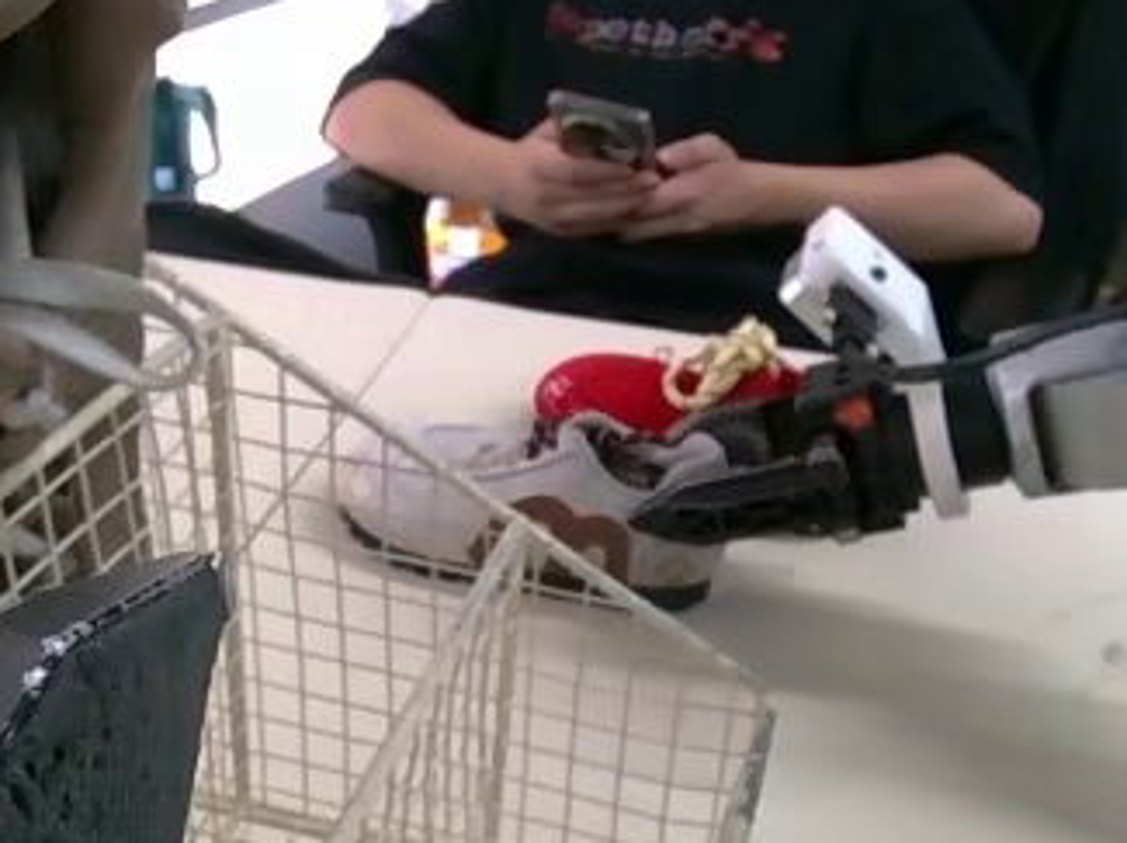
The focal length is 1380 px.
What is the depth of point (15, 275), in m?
0.228
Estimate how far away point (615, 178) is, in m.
1.064
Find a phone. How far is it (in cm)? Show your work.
Location: (598, 130)
Edges: (554, 120), (652, 142)
Size in pixels = sqrt((652 - 554)**2 + (142 - 120)**2) = 100 px
Real size ~ 7.5 cm
Depth = focal length * real size / size in pixels = 1380 * 7.5 / 100 = 103.5 cm
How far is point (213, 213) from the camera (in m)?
0.845
